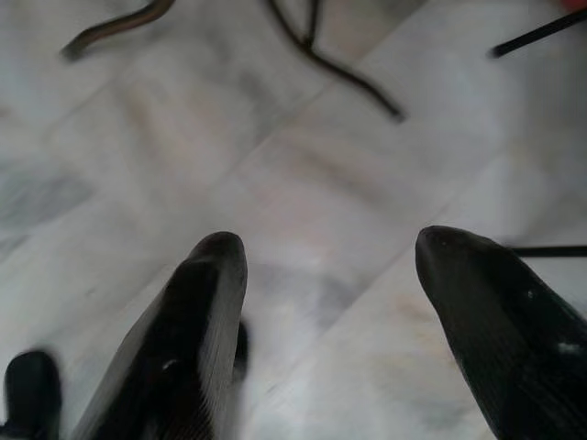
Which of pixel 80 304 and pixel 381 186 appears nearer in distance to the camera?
pixel 80 304

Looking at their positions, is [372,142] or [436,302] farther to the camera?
[372,142]

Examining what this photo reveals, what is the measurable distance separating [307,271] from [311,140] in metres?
0.26

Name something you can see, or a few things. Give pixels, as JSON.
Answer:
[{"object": "pale floor tiles", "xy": [303, 156]}]

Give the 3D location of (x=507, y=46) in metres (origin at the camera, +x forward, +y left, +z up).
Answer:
(0.804, -0.466, 0.376)

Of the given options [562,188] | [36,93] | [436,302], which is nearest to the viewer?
[436,302]

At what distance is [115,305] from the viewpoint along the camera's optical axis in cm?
61.8

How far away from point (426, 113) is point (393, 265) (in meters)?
0.35

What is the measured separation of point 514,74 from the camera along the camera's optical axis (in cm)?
83.2

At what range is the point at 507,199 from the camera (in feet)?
2.63

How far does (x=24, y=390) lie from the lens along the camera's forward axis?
0.56 metres

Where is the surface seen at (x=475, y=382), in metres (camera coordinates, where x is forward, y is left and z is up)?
(0.076, -0.037, -0.034)

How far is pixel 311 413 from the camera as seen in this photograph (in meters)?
0.61

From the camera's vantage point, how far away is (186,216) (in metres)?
0.65

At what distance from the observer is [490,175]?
0.80m

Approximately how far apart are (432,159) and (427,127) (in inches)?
2.83

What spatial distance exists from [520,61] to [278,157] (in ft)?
2.00

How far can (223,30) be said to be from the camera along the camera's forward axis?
766mm
